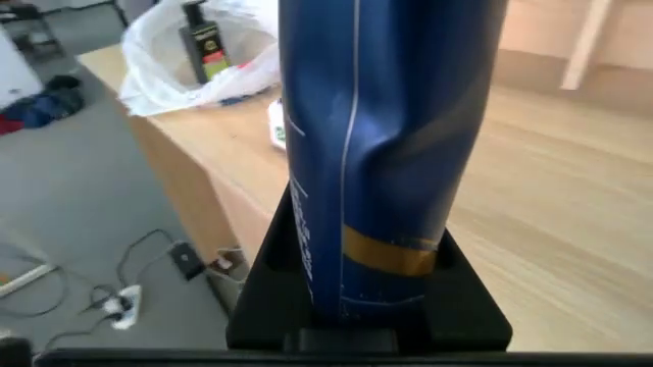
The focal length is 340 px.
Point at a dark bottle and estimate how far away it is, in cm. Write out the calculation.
Position in the image: (200, 35)
Edges: (185, 46), (218, 34)
Apparent size = √((218 − 185)² + (46 − 34)²) = 35 px
Physical size ≈ 6.3 cm
Depth = focal length × physical size ÷ apparent size = 340 × 6.3 ÷ 35 = 61.2 cm
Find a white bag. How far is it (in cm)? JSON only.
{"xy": [161, 90], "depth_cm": 58.1}
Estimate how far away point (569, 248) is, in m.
0.26
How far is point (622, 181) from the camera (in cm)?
29.9
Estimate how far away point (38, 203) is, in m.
2.08
